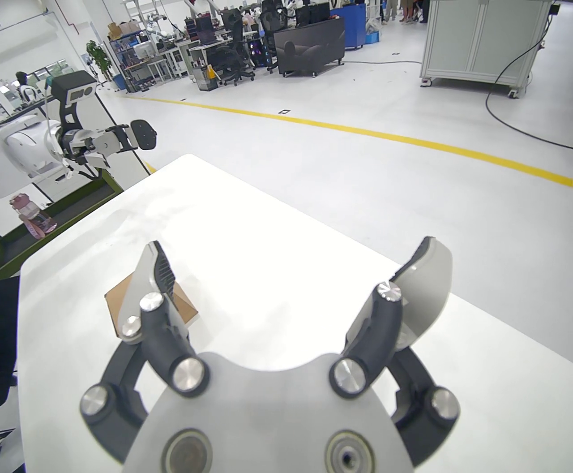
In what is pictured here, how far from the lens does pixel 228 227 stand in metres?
0.45

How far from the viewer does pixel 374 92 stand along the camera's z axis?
2231 millimetres

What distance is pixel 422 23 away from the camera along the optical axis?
171.41 inches

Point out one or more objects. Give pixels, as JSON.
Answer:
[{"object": "carton", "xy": [116, 304]}]

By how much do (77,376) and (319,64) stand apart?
3.48 metres

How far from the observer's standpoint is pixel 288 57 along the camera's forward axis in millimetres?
2757

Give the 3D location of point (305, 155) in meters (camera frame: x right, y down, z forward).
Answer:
(0.177, -0.517, 1.682)

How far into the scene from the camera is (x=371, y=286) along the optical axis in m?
0.31

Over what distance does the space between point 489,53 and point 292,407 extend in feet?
9.40

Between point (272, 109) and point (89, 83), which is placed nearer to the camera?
point (89, 83)

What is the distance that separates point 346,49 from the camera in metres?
3.59

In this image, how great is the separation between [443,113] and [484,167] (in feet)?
2.53

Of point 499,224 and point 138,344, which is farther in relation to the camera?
point 499,224

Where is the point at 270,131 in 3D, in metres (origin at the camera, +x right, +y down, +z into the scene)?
(-0.118, -0.859, 2.041)

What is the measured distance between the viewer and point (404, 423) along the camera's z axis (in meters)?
0.06

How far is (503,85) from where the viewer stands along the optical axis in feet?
6.23

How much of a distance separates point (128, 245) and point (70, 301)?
155 mm

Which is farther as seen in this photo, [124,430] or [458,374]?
[458,374]
